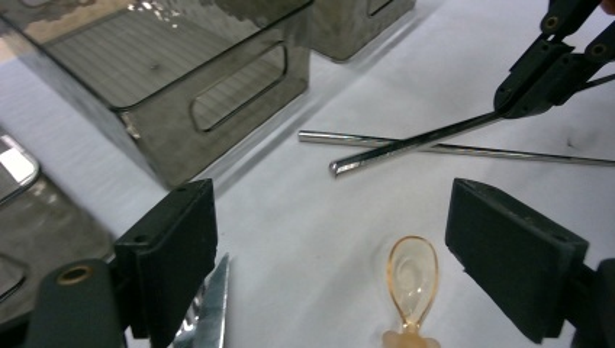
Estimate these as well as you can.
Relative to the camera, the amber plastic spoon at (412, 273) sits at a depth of eighteen centimetres.
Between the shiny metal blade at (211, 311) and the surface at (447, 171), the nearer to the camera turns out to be the shiny metal blade at (211, 311).
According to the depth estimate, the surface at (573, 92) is sixteen centimetres from the camera.
